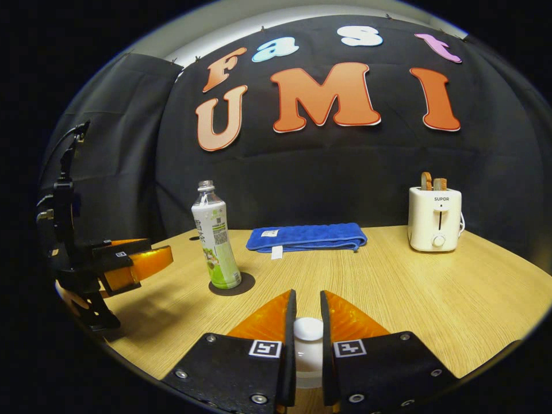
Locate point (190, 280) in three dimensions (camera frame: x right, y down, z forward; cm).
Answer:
(-20.9, 19.0, 36.9)

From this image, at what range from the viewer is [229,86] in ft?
2.401

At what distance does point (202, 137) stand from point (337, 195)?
0.741 meters

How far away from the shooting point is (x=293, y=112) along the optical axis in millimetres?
613

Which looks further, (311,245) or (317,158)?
(317,158)

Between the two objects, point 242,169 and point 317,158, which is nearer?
point 317,158

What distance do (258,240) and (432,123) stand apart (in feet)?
2.543

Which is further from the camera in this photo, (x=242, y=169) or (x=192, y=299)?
(x=242, y=169)

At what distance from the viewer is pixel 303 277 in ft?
1.138

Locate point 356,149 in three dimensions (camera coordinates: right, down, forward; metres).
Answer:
(0.268, -0.228, 0.554)

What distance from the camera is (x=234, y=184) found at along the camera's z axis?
2.575 feet

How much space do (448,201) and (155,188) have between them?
1465 millimetres

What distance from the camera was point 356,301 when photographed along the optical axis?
0.766 ft

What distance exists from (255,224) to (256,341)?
717 mm

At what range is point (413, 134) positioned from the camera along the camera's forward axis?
45.7 centimetres

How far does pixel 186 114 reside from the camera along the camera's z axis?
34.82 inches

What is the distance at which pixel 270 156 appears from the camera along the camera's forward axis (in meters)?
0.689

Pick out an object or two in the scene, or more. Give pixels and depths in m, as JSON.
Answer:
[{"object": "lid", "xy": [307, 329], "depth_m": 0.090}]
